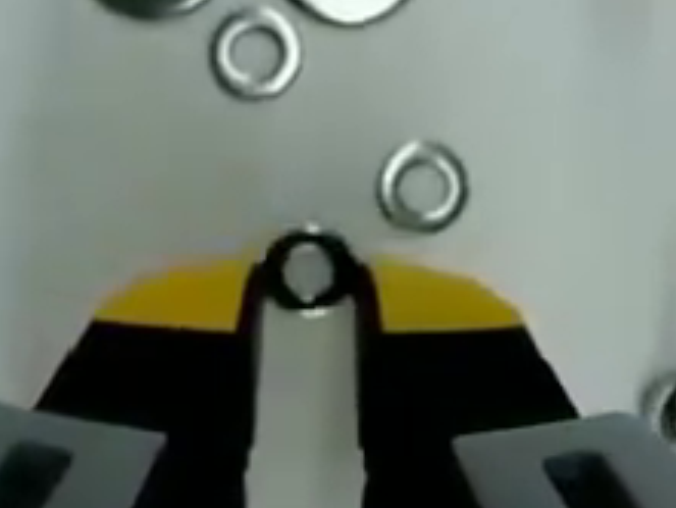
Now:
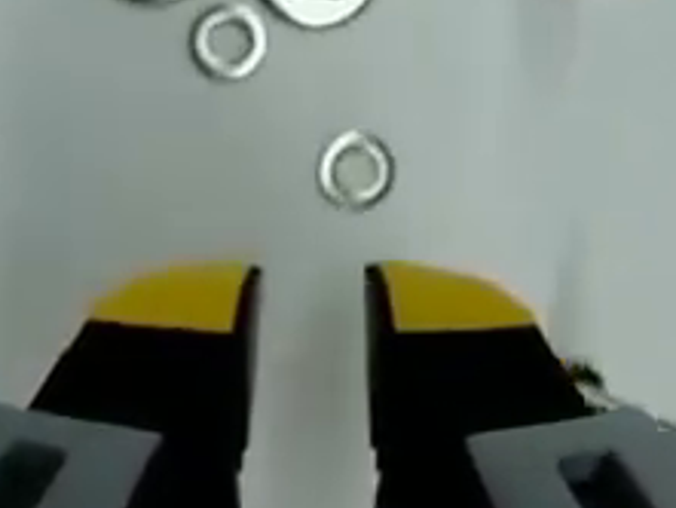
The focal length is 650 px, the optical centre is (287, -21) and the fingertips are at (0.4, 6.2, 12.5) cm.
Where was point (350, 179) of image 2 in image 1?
[417, 198]
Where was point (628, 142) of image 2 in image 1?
out of view
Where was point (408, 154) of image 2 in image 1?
[480, 161]
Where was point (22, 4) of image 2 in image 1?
[20, 27]
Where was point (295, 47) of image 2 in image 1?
[334, 50]
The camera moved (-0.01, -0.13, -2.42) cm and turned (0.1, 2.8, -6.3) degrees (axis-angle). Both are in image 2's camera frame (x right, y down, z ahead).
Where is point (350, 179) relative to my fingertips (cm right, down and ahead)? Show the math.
In image 1: (417, 198)
Lens distortion: too large to triangulate
Estimated depth ≈ 15.2 cm
Right of the camera = (x - centre x) × depth / focal length = (350 - 287) × 15.2 / 650 = 1.5 cm
Down from the camera = (y - centre y) × depth / focal length = (179 - (-21)) × 15.2 / 650 = 4.7 cm
Offset = (right, down, depth) - fingertips = (1.5, 4.7, 15.2) - (0.4, 6.2, 12.5) = (1.1, -1.5, 2.7) cm
Between the fingers? no
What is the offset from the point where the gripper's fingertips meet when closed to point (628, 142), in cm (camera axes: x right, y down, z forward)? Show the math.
In image 1: out of view, so can't triangulate
Estimated depth ≈ 16.0 cm
Right of the camera ≈ 9.5 cm
Down from the camera ≈ 4.5 cm
Offset = (right, down, depth) - fingertips = (9.5, 4.5, 16.0) - (0.4, 6.2, 12.5) = (9.1, -1.7, 3.5) cm
Between the fingers? no
